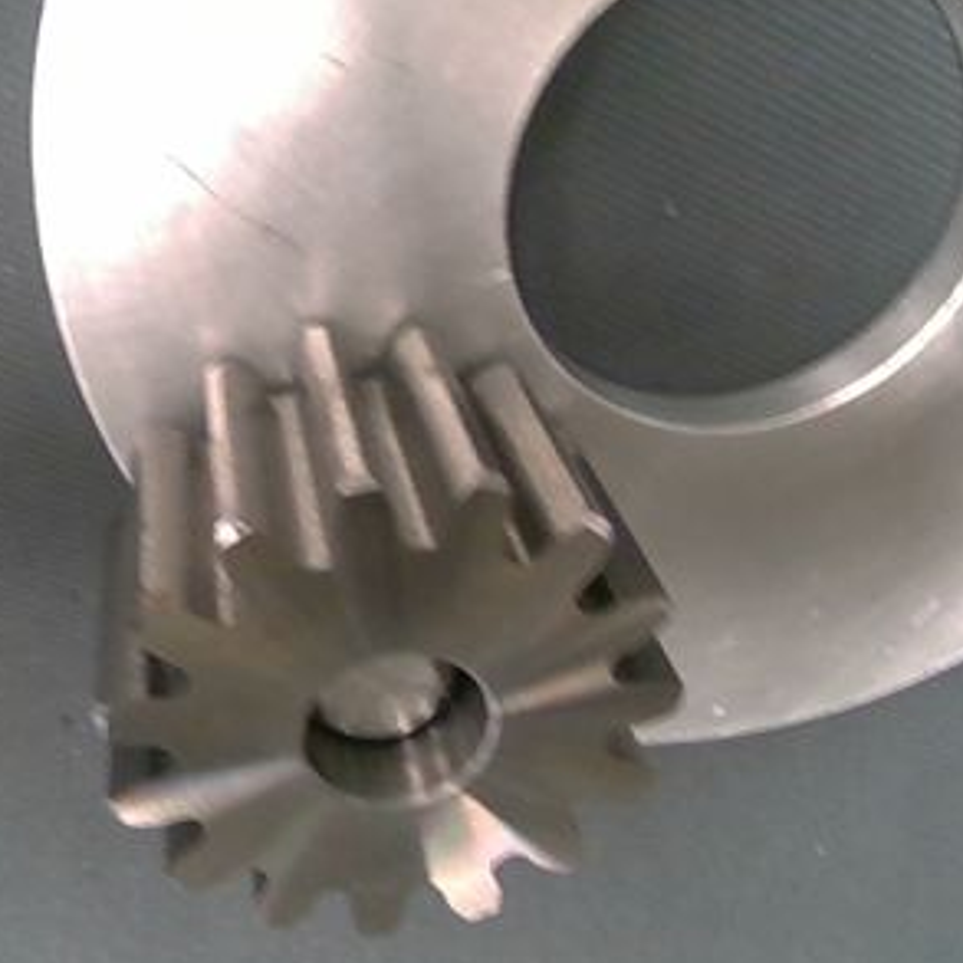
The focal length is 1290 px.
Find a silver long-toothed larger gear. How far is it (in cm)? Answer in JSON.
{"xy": [386, 658], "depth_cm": 10.6}
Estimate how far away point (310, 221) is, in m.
0.121
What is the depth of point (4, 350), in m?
0.131
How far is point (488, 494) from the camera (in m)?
0.101
